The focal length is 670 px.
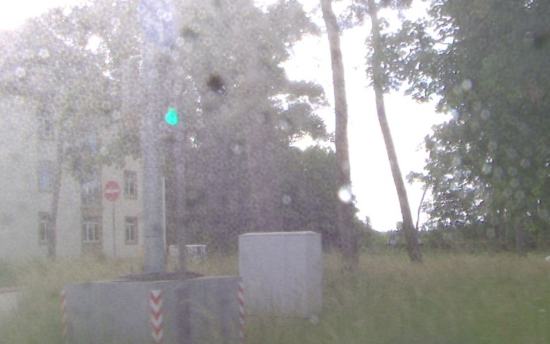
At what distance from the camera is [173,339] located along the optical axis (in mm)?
6400

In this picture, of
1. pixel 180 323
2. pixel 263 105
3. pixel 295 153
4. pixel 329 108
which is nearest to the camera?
pixel 180 323

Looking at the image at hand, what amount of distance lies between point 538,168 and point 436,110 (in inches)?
192

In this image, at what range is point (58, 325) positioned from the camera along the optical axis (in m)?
6.98

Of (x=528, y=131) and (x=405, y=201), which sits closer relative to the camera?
(x=528, y=131)

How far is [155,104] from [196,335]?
8.99 feet

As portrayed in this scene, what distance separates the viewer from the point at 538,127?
16534 mm

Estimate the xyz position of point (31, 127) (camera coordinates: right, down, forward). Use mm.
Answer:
(-16603, -2828, 46958)

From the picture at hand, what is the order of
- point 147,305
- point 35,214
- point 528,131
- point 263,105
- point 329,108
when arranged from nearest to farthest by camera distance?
point 147,305 → point 263,105 → point 329,108 → point 528,131 → point 35,214

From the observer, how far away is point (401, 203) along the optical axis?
105ft

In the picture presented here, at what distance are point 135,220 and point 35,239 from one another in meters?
10.1

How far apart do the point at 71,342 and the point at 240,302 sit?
187cm

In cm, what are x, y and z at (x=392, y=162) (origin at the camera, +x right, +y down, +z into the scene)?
(568, -41, 3241)

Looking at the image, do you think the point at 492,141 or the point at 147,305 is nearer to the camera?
the point at 147,305

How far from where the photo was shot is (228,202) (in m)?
24.2

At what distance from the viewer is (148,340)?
6.41 meters

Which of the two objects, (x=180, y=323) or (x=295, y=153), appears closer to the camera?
(x=180, y=323)

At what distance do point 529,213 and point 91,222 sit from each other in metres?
38.4

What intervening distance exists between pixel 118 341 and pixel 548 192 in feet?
49.5

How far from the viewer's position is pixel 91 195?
51054mm

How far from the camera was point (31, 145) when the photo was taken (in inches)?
1843

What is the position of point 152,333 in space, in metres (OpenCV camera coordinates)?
(-1.18, 1.49, 6.38)

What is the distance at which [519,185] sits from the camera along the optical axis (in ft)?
57.2
